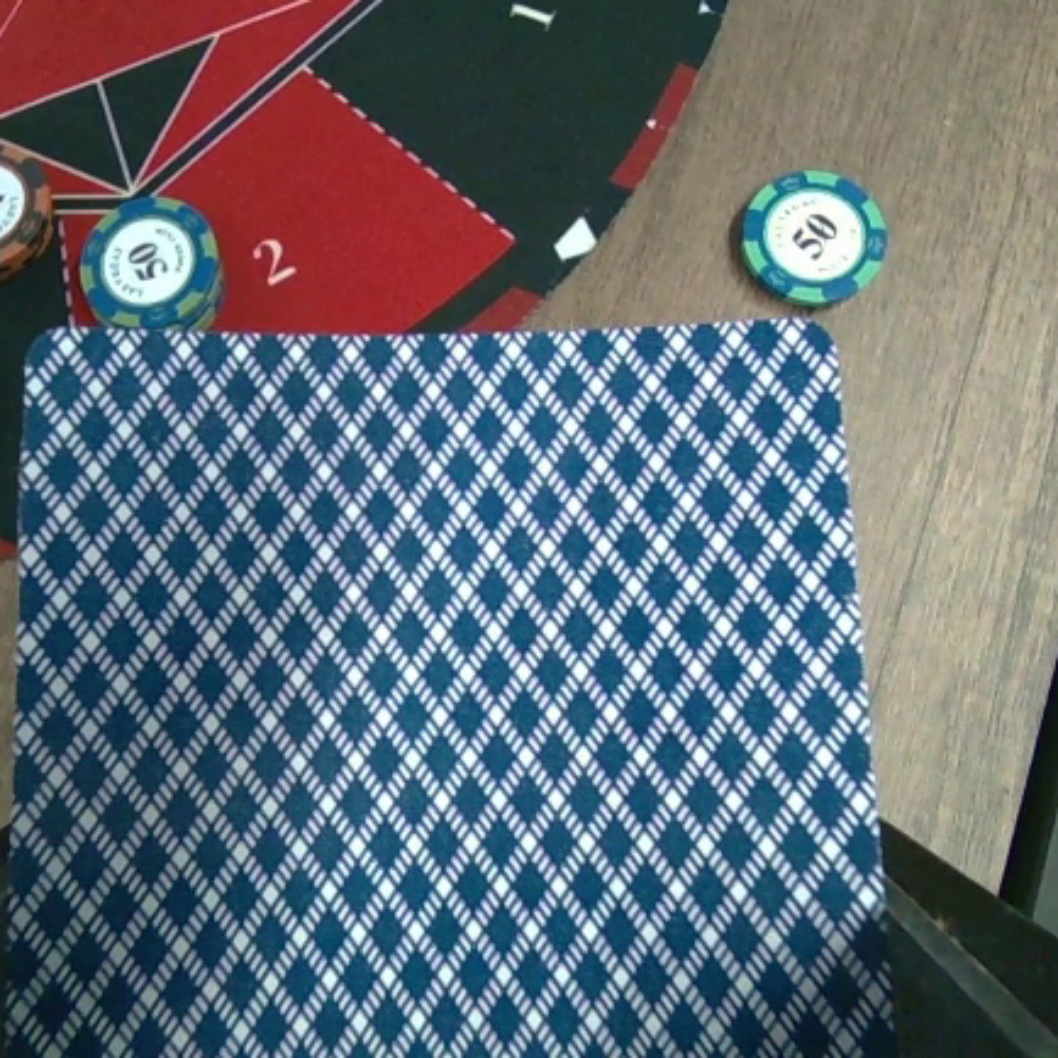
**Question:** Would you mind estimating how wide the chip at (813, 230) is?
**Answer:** Something like 0.04 m.

